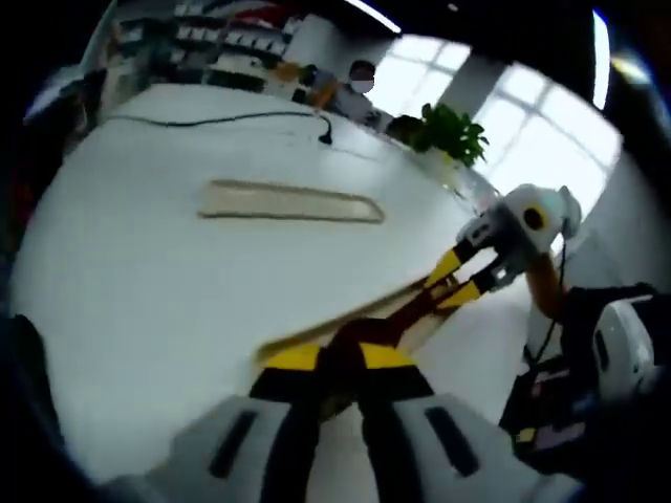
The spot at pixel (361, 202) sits 28 cm from the camera.
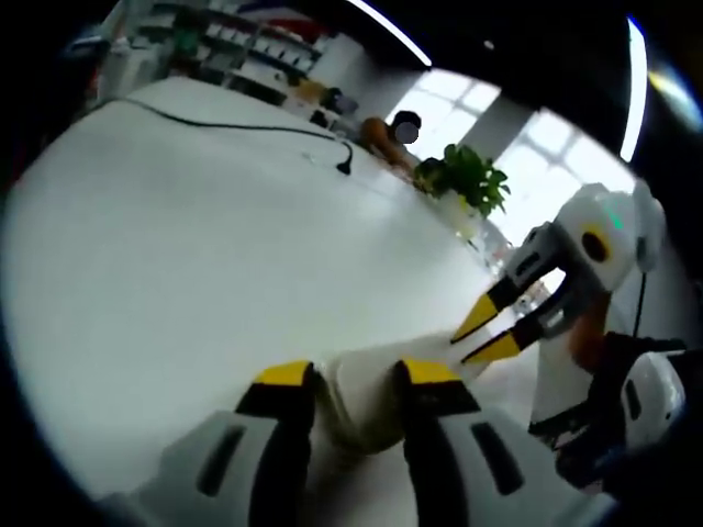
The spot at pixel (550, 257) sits 13 cm from the camera.
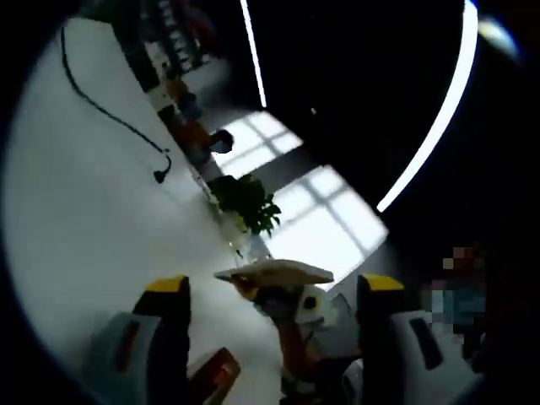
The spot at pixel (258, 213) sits 104 cm from the camera.
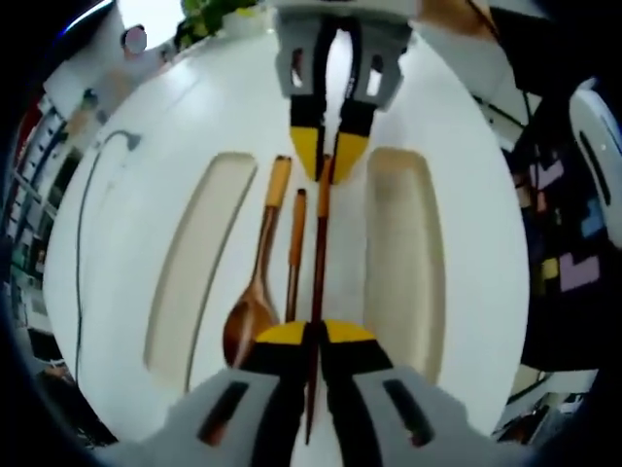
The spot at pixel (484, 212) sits 15 cm from the camera.
